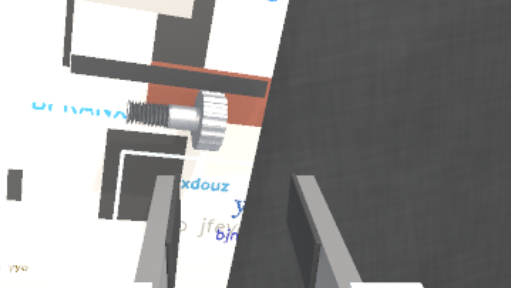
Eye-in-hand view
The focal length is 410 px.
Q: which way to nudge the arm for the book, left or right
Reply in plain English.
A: The book is positioned to the gripper's left.
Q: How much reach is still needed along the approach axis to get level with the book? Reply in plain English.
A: Depth-wise, along the approach, the book lies in front of the fingers by 2.5cm.
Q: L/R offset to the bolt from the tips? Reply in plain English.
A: Measured sideways from the fingers, the position of the bolt is 1.8cm left.
